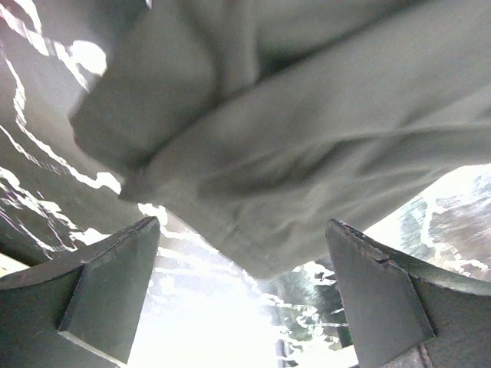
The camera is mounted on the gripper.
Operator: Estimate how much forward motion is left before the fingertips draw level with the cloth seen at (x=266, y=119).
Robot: 2.8cm
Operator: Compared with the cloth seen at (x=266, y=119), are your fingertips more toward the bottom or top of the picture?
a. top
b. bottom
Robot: b.
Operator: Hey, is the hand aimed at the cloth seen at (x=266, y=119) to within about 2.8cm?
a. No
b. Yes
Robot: a.
